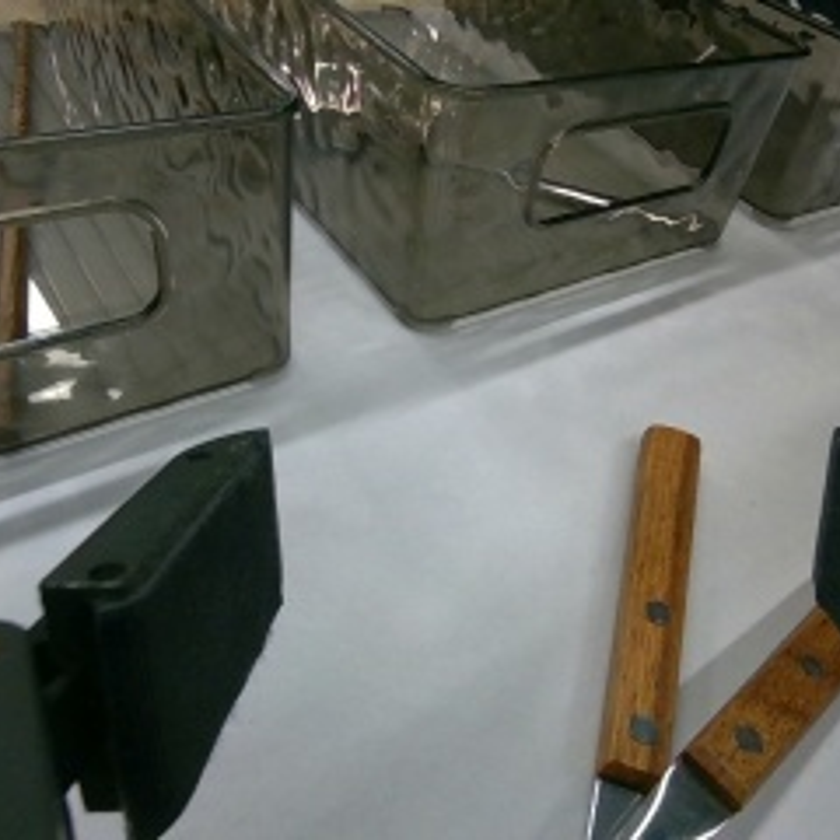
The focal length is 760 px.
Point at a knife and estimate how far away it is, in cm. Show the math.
Position in the image: (635, 726)
Opposite edges: (616, 631), (682, 639)
Size in pixels = sqrt((682 - 616)**2 + (639 - 631)**2) = 66 px
Real size ~ 1.4 cm
Depth = focal length * real size / size in pixels = 760 * 1.4 / 66 = 16.1 cm
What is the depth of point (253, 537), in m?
0.08
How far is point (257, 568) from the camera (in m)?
0.09
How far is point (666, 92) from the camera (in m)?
0.22
